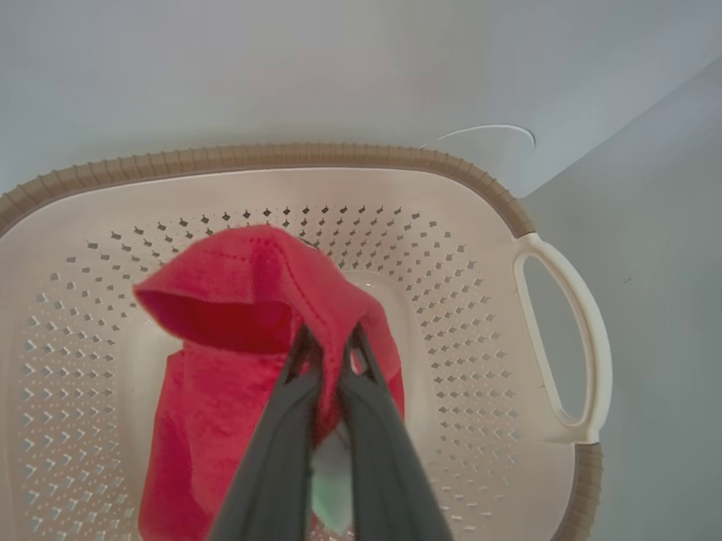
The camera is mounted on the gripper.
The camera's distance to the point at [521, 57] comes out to 215 millimetres.
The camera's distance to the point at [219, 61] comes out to 176 millimetres.
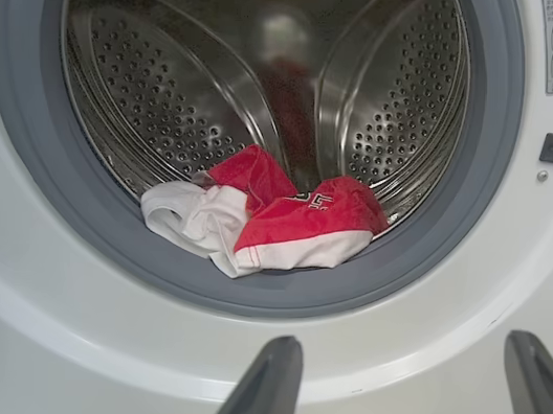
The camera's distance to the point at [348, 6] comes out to 668 millimetres.
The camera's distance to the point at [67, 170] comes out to 391 millimetres.
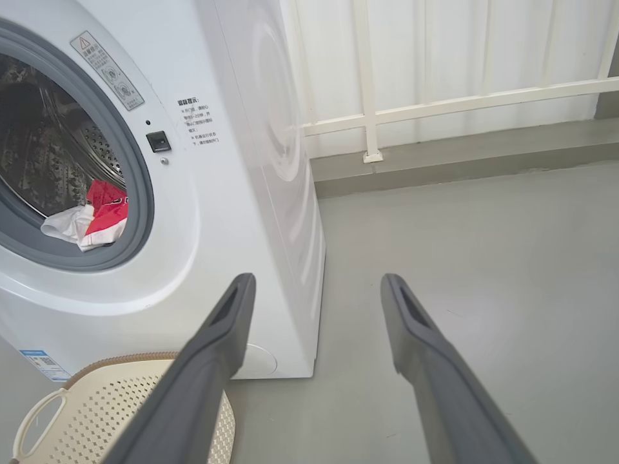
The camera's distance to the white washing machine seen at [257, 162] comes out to 407 millimetres.
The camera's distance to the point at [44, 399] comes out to 475 millimetres.
